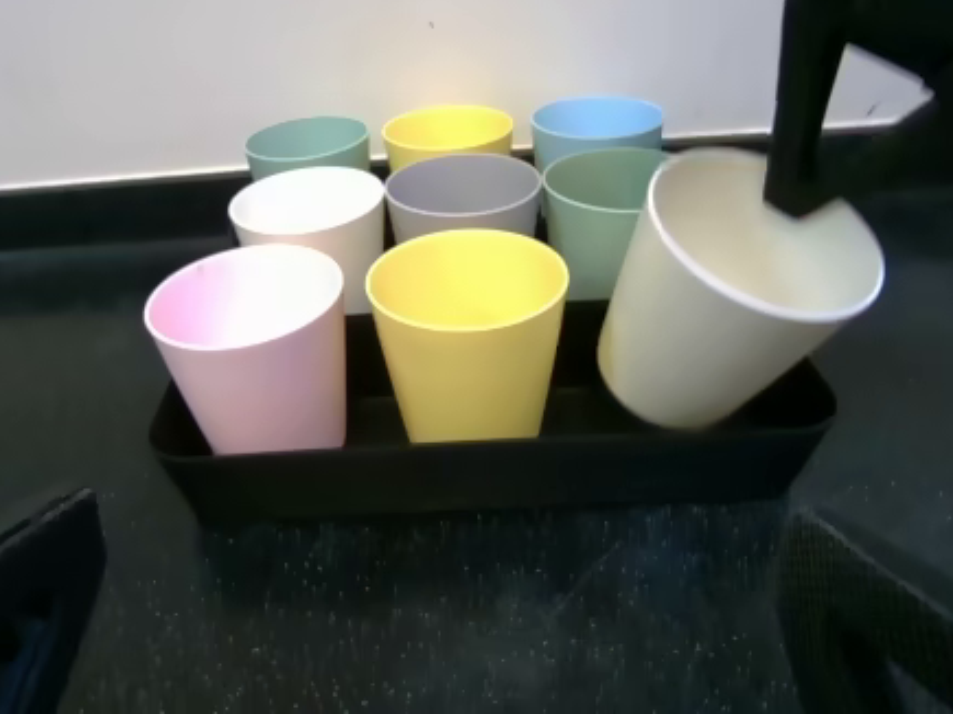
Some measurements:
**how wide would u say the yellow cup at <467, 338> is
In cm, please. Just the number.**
6.6

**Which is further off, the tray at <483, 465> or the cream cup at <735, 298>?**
tray

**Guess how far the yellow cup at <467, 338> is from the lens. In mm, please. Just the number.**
246

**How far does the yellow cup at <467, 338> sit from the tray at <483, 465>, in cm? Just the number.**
5.3

